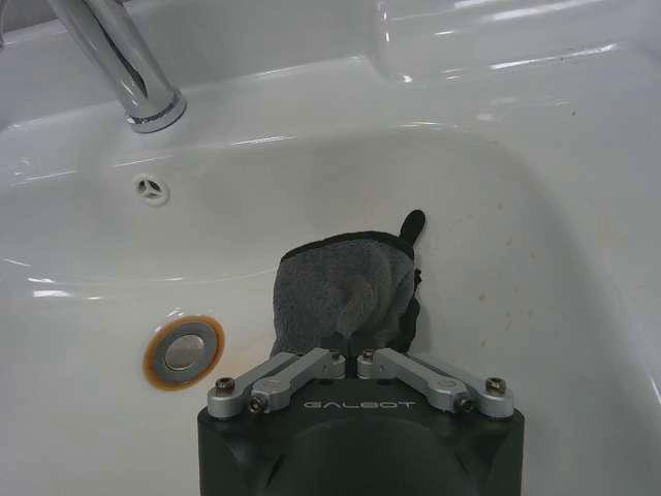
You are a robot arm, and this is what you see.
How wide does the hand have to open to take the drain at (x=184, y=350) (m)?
I'd put it at 0.069 m.
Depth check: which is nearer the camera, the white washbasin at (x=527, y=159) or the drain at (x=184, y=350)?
It's the white washbasin.
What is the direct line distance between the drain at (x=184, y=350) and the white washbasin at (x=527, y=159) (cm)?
Approximately 28.8 cm.
